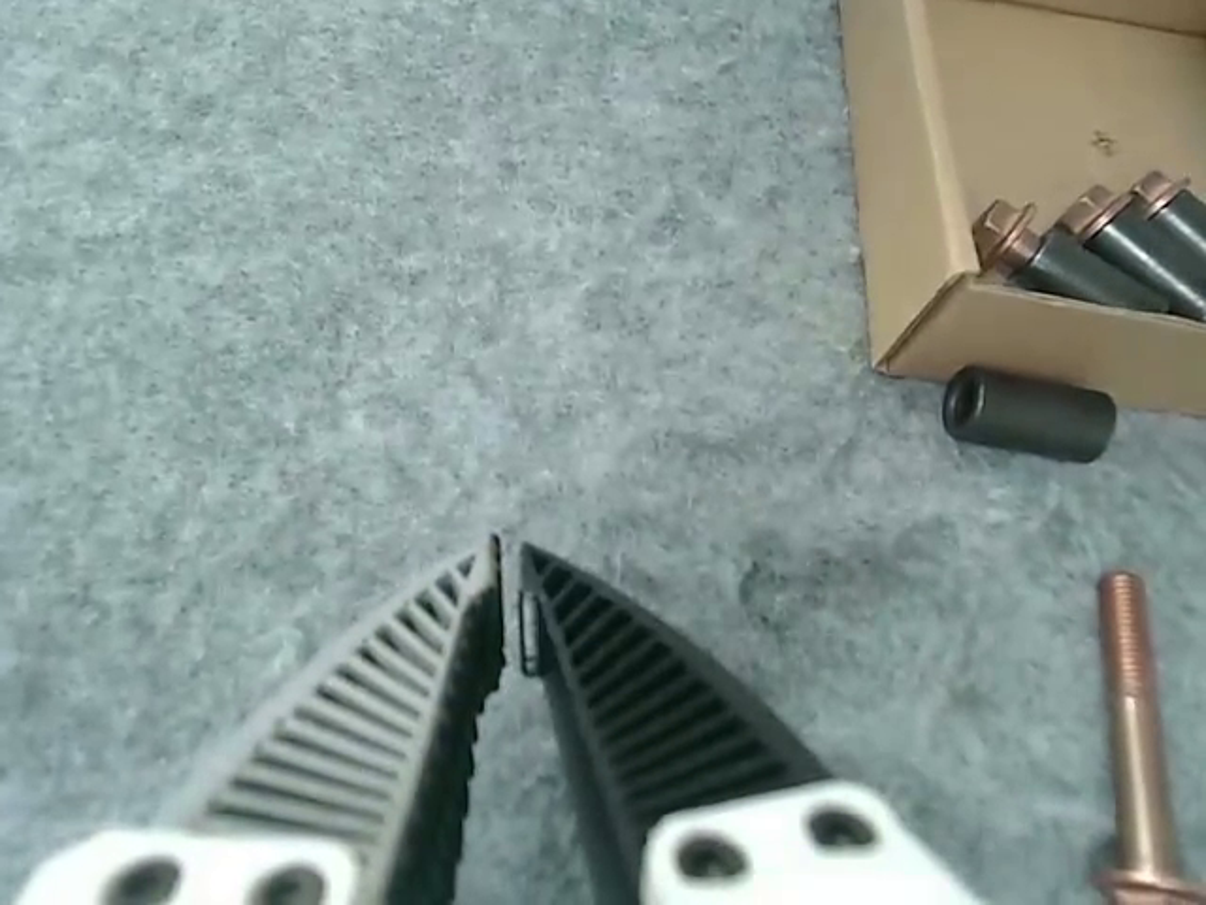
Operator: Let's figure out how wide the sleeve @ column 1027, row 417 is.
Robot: My estimate is 1.7 centimeters.
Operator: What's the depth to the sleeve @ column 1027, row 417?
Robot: The sleeve @ column 1027, row 417 sits about 19.1 centimeters away.
